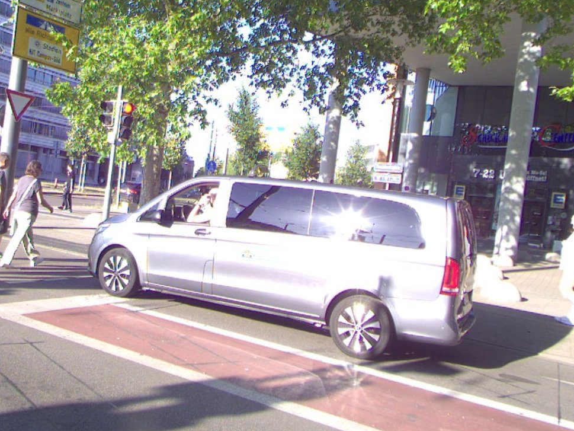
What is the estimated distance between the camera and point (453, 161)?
37446mm

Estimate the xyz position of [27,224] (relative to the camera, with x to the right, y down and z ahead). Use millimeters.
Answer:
(-4190, 146, 8949)

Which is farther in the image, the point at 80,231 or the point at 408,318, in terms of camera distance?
the point at 80,231

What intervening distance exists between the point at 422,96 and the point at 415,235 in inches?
1233

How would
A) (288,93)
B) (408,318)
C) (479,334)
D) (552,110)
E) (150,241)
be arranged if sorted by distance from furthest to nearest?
(552,110) > (288,93) > (479,334) > (150,241) > (408,318)

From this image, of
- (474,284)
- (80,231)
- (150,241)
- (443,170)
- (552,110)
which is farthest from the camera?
(552,110)

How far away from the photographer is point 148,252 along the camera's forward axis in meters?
7.77

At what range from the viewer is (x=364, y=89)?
23.2 m

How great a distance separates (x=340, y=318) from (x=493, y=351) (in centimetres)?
264

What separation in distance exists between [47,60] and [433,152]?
30950mm

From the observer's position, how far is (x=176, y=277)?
7587 millimetres

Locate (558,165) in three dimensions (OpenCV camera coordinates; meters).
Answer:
(14.01, -2.58, 33.43)

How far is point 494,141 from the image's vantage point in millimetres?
36803

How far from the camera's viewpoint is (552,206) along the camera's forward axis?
33.5 m

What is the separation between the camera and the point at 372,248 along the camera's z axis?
6.72 metres

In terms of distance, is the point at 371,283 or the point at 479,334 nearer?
the point at 371,283

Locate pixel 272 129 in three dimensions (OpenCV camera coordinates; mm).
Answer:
(-1305, -7042, 50133)

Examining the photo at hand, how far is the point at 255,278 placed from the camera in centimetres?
716

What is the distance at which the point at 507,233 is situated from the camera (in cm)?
2460

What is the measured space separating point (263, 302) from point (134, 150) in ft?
31.4

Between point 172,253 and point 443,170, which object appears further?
point 443,170

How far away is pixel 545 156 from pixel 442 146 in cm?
592

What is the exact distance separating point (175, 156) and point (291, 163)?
10076mm
